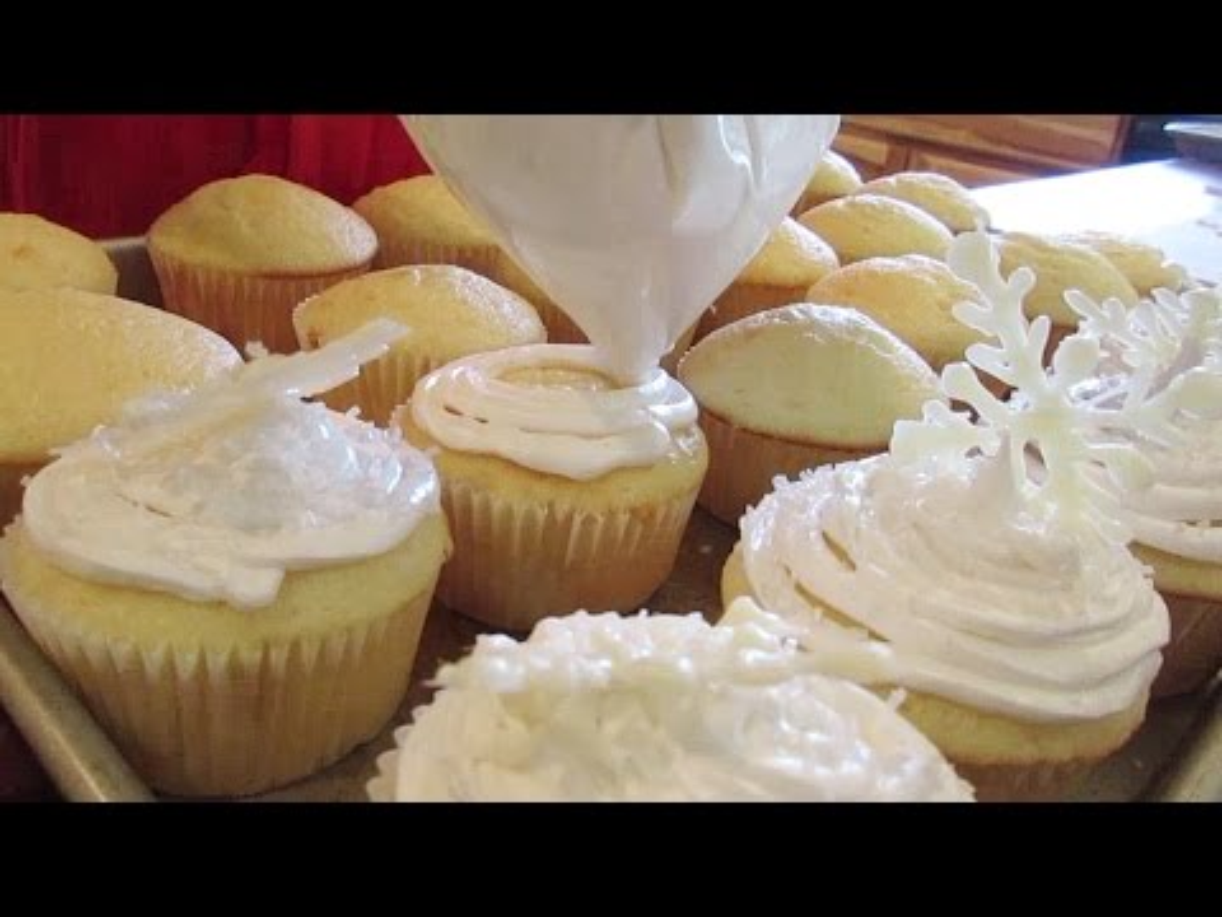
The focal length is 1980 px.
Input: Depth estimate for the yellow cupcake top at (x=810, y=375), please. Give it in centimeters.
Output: Approximately 48.6 cm.
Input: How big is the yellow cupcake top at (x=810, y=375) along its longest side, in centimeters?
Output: It's 6.4 cm long.
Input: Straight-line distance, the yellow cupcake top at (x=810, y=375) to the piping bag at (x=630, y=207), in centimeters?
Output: Just about 11.5 cm.
